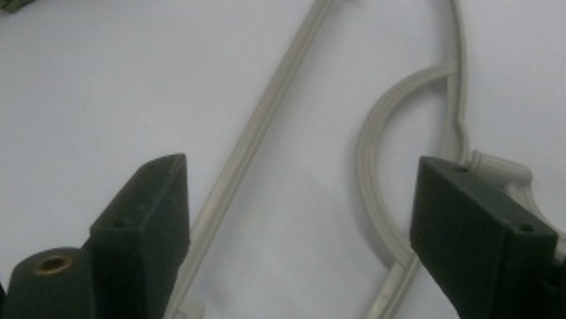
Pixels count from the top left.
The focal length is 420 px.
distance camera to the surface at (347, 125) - 230 millimeters.
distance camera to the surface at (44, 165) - 230 millimeters.
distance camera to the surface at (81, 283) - 61 millimeters.
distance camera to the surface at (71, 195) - 219 millimeters.
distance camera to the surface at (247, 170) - 219 millimeters.
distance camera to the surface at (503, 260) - 72 millimeters.
